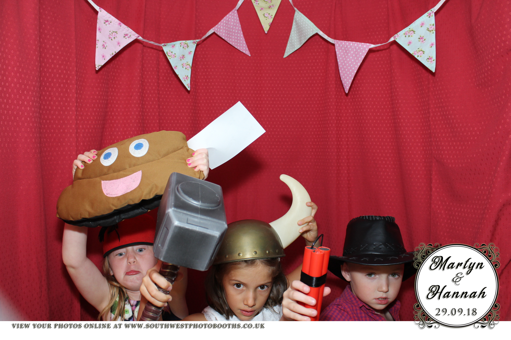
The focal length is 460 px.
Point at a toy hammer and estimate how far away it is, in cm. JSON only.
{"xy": [186, 229], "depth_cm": 79.9}
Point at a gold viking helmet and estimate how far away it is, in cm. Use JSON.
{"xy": [264, 232], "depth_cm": 125.9}
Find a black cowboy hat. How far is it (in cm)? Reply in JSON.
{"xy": [373, 245], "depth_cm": 130.7}
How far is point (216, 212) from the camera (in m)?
0.823
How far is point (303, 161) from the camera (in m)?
1.708
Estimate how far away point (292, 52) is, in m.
1.626
